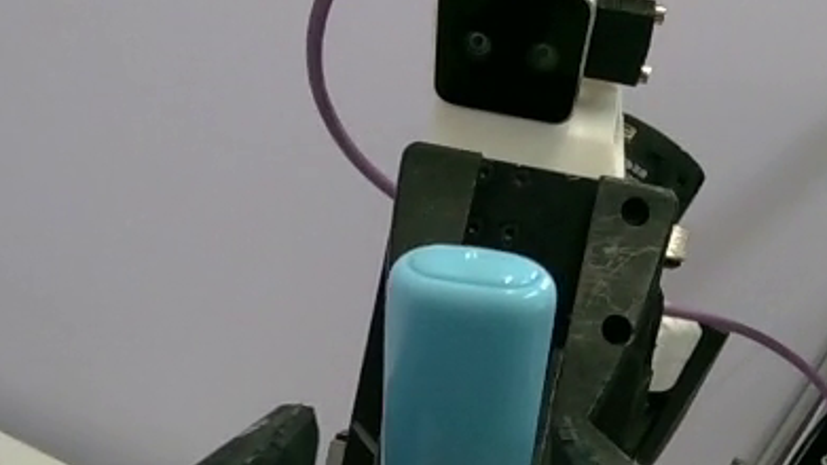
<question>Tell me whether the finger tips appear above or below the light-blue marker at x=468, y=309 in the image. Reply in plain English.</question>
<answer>In the image, the finger tips are below the light-blue marker at x=468, y=309.</answer>
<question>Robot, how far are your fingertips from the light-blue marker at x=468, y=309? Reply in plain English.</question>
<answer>1.8 inches.</answer>
